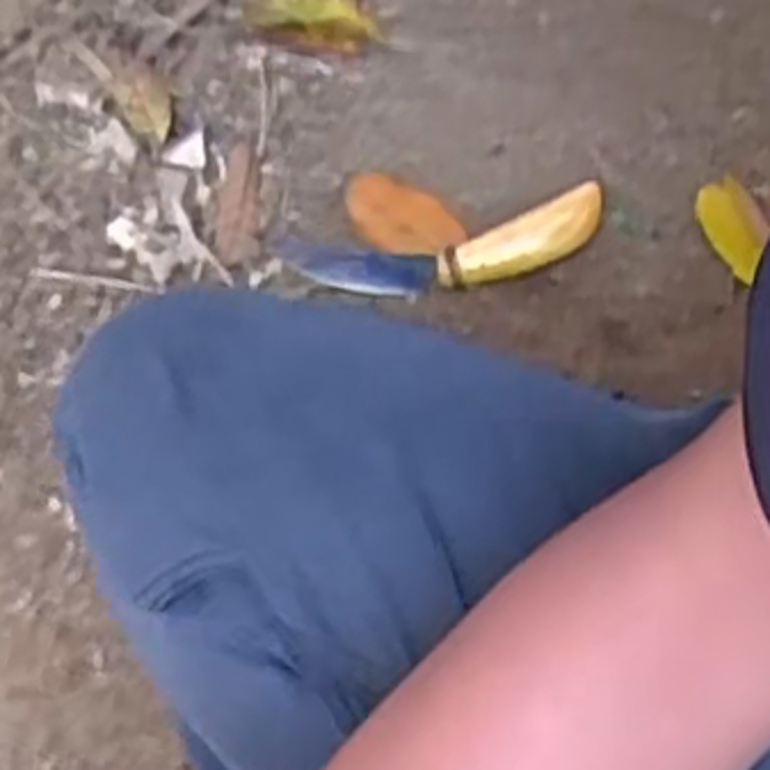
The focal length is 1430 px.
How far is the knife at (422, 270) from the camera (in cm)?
91.1
